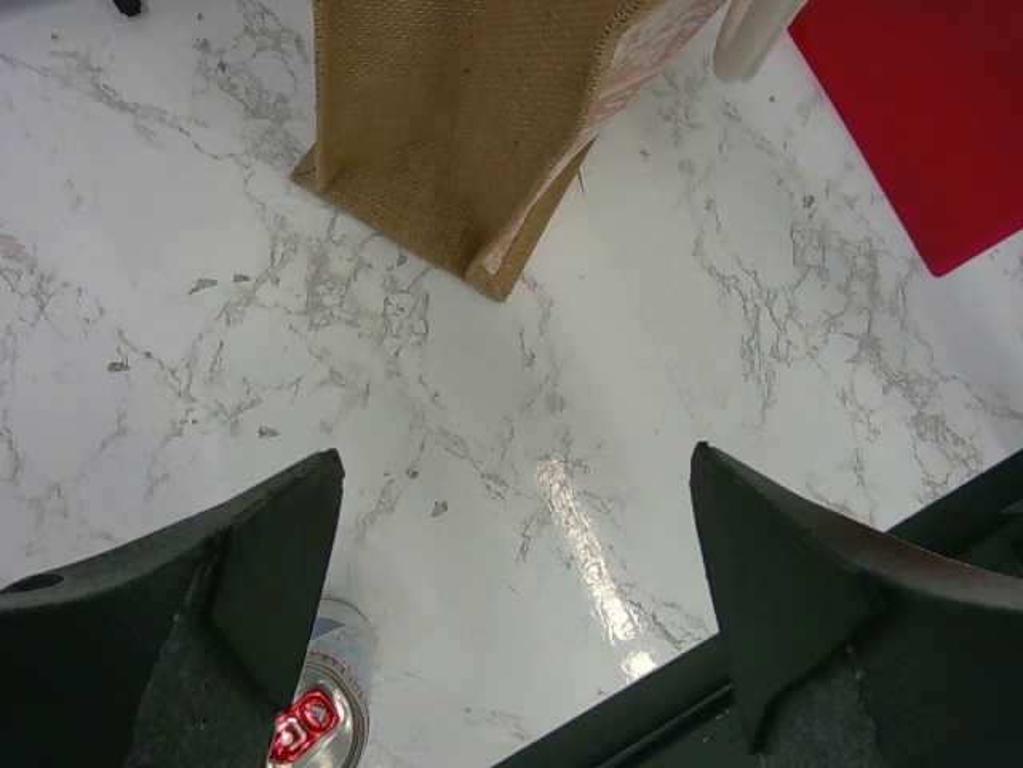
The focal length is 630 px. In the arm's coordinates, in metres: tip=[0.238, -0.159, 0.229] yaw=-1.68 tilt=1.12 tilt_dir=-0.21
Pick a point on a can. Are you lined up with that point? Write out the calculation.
Can: pixel (325, 728)
Going straight down, the gripper lands at: (440, 505)
Error right in the image ≈ -0.047 m
Error up in the image ≈ -0.080 m
Image right, in the arm's axes = (cos(yaw), sin(yaw)) = (cos(-1.68), sin(-1.68)) = (-0.109, -0.994)
Image up, in the arm's axes = (-sin(yaw), cos(yaw)) = (0.994, -0.109)
Move = error right × image right + error up × image up = -0.047 × (-0.109, -0.994) + (-0.080) × (0.994, -0.109) = (-0.074, 0.055) m
Target = tip + move = (0.238, -0.159) + (-0.074, 0.055) = (0.164, -0.104) m
Length of the move = √((-0.074)² + 0.055²) = 0.092 m
Lined up (within 0.02 m)? 0.092 ≥ 0.02, so no
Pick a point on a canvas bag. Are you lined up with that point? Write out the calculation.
Canvas bag: pixel (464, 111)
Going straight down, the gripper lands at: (440, 505)
Error right in the image ≈ -0.003 m
Error up in the image ≈ 0.176 m
Image right, in the arm's axes = (cos(yaw), sin(yaw)) = (cos(-1.68), sin(-1.68)) = (-0.109, -0.994)
Image up, in the arm's axes = (-sin(yaw), cos(yaw)) = (0.994, -0.109)
Move = error right × image right + error up × image up = -0.003 × (-0.109, -0.994) + 0.176 × (0.994, -0.109) = (0.175, -0.016) m
Target = tip + move = (0.238, -0.159) + (0.175, -0.016) = (0.413, -0.175) m
Length of the move = √(0.175² + (-0.016)²) = 0.176 m
Lined up (within 0.02 m)? 0.176 ≥ 0.02, so no
